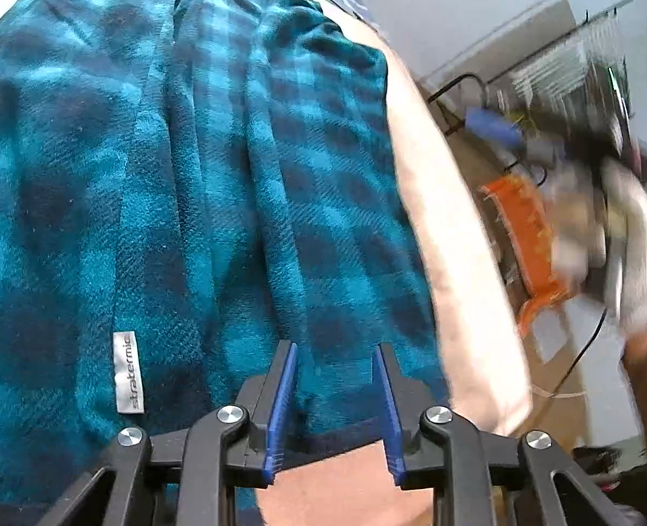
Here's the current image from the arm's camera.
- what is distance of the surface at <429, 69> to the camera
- 2.05 meters
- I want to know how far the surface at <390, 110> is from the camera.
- 0.47 meters
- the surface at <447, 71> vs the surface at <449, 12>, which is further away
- the surface at <447, 71>
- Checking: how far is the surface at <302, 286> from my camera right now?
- 0.18 meters
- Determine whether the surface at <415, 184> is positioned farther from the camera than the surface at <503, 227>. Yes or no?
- no
